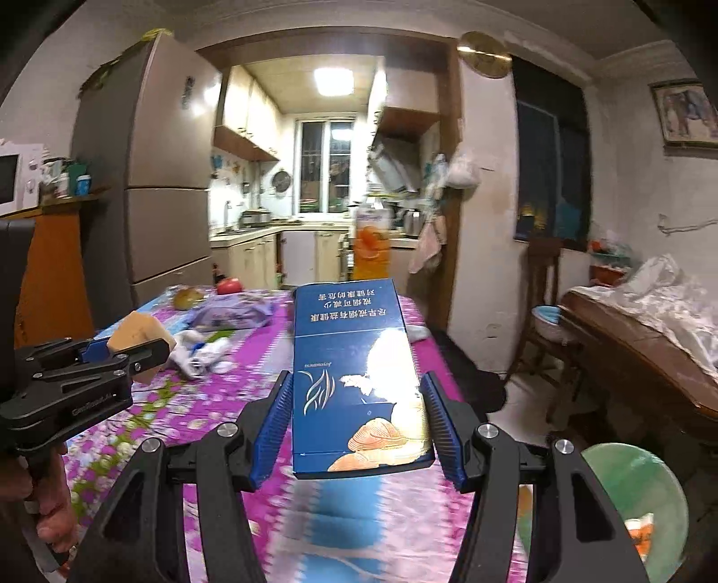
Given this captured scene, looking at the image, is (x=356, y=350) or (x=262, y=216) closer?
(x=356, y=350)

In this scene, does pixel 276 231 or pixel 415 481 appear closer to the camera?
pixel 415 481

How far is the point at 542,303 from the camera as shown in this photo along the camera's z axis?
1.424 m

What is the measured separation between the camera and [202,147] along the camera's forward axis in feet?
3.325

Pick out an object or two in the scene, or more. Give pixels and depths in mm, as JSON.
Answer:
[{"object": "blue box", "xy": [354, 371], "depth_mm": 114}, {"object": "tablecloth", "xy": [313, 528], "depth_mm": 177}]

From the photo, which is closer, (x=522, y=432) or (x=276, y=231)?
(x=522, y=432)

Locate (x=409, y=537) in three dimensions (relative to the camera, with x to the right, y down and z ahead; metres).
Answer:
(0.043, 0.198, 0.171)

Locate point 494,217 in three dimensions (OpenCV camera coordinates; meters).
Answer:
(0.765, -0.499, 1.364)

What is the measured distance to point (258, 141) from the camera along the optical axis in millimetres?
2248

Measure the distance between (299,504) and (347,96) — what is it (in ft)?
11.100

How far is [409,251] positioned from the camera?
1.676 meters

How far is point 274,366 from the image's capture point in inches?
16.58

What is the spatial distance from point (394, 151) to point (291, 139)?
1.767 metres

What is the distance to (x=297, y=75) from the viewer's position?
1870 millimetres

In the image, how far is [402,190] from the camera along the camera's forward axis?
2383 millimetres

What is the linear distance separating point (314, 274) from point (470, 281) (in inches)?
81.84

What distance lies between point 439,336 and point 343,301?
1506mm

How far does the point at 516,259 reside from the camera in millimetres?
1446
